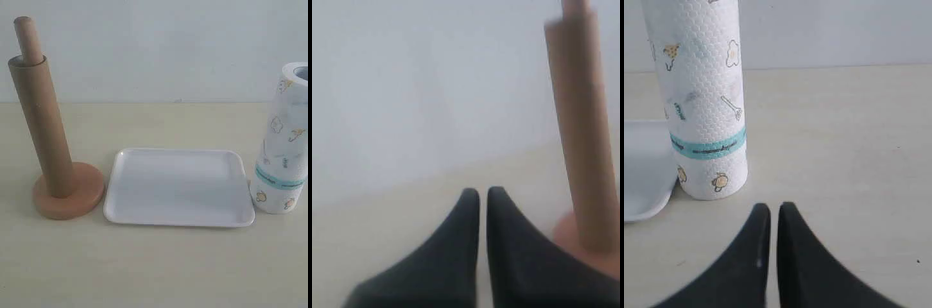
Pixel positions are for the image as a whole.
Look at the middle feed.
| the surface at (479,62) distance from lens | 59.1cm |
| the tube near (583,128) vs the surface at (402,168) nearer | The tube near (583,128) |
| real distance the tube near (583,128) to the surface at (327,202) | 55.5cm |
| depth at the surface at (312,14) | 52.4cm |
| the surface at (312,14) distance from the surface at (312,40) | 4.2cm |
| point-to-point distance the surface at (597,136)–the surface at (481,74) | 35.8cm |
